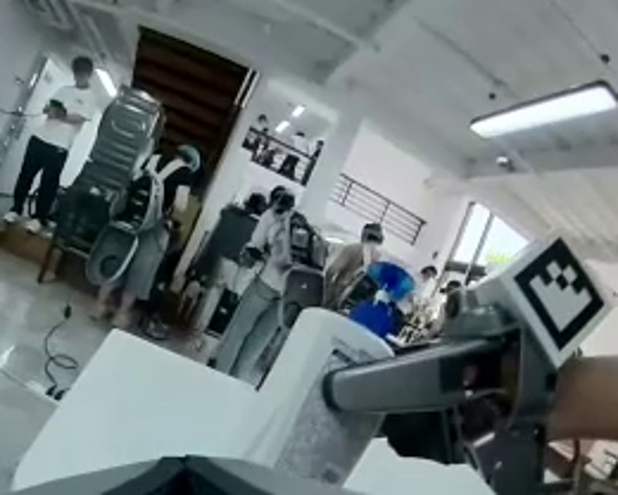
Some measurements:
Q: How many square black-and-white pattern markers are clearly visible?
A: One
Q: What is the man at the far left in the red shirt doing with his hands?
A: His shirt is white, not red; he's holding a dark object.
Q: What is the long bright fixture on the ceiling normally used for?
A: Lighting the room
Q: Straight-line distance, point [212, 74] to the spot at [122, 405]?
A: About 4.00 meters, straight-line.
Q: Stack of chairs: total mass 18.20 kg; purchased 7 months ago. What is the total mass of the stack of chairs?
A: The stack of chairs has a total mass of 18.20 kg.
